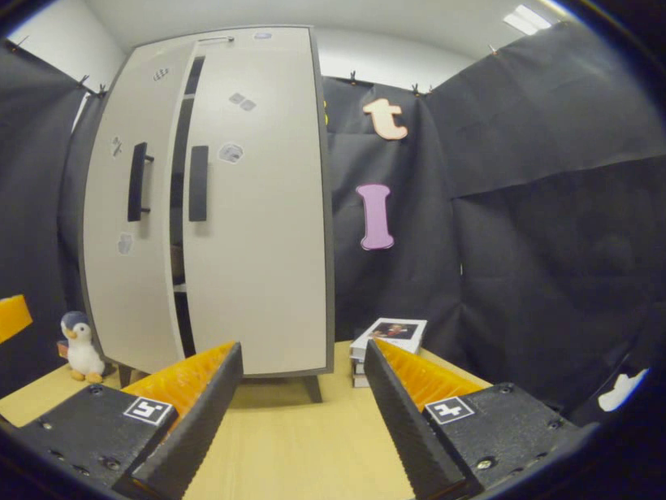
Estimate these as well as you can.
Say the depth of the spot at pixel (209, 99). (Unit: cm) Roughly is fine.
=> 37 cm.
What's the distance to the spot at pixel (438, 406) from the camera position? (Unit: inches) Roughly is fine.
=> 3 in.
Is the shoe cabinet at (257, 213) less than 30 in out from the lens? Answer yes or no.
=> Yes.
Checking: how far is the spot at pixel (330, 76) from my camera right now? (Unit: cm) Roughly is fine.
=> 105 cm.
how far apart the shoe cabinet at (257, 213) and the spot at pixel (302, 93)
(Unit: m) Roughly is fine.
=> 0.31 m.
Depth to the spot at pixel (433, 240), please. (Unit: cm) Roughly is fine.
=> 111 cm.
